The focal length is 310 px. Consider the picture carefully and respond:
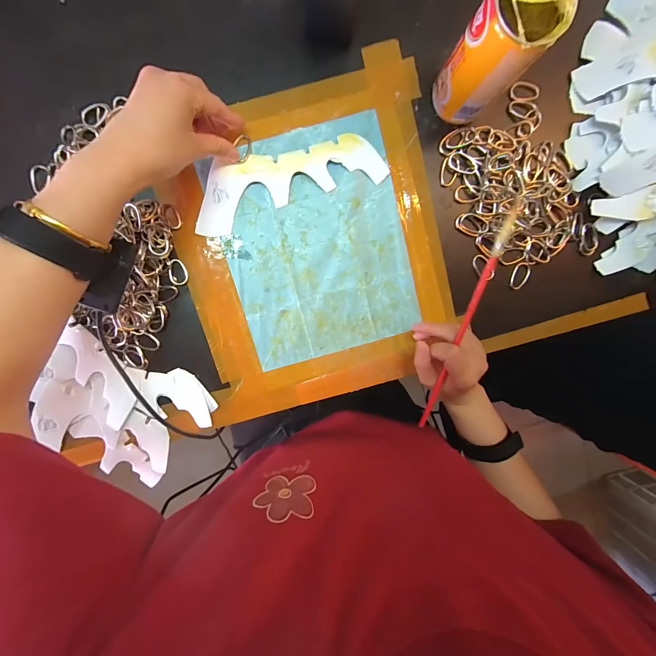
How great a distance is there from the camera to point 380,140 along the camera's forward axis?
347 mm

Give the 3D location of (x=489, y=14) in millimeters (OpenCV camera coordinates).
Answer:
(125, -242, 239)

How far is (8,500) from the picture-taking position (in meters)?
0.186

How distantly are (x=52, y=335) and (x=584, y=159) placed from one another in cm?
57.0

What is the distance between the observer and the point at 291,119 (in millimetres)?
340

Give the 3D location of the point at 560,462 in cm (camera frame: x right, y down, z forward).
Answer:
(99.2, 57.2, 131.8)

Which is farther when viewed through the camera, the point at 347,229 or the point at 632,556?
the point at 632,556

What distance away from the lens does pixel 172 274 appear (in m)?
0.346

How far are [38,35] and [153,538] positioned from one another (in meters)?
0.498

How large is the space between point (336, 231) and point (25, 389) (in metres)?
0.317

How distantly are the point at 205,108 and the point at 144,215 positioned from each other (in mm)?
128

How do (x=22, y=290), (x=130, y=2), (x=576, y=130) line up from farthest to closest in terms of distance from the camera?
(x=576, y=130), (x=130, y=2), (x=22, y=290)

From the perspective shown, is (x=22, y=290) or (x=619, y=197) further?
(x=619, y=197)

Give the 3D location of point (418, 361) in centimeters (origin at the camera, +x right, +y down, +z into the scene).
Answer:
(9.7, 3.6, 33.2)

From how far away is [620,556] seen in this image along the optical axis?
122.9 cm

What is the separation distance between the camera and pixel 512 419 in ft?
4.577

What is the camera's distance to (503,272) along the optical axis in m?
0.378

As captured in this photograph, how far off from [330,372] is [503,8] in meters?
0.354

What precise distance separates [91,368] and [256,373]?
18.1cm

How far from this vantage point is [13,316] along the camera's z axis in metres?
0.222

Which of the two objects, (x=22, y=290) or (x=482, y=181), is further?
(x=482, y=181)

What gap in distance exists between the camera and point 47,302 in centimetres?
24.0

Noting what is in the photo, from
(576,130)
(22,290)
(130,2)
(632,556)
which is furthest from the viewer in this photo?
(632,556)
